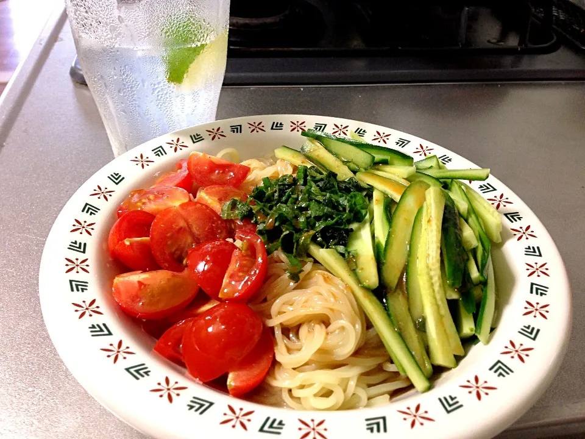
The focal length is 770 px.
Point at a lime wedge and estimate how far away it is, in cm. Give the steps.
Location: (183, 45)
Edges: (169, 82), (194, 17)
Size in the image = √((194 - 169)² + (82 - 17)²) = 70 px
Physical size ≈ 3.6 cm
Distance = focal length × physical size / size in the image = 770 × 3.6 / 70 = 39.6 cm
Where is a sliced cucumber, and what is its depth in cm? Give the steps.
Location: (435, 261)
Edges: (429, 188), (454, 354)
Size in the image = √((454 - 429)² + (354 - 188)²) = 168 px
Physical size ≈ 7.1 cm
Distance = focal length × physical size / size in the image = 770 × 7.1 / 168 = 32.5 cm
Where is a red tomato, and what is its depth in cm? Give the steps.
Location: (153, 292)
Edges: (113, 295), (198, 289)
Size in the image = √((198 - 113)² + (295 - 289)²) = 85 px
Physical size ≈ 3.6 cm
Distance = focal length × physical size / size in the image = 770 × 3.6 / 85 = 32.6 cm
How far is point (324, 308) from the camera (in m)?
0.335
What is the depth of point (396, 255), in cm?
33.4
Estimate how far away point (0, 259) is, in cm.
40.3
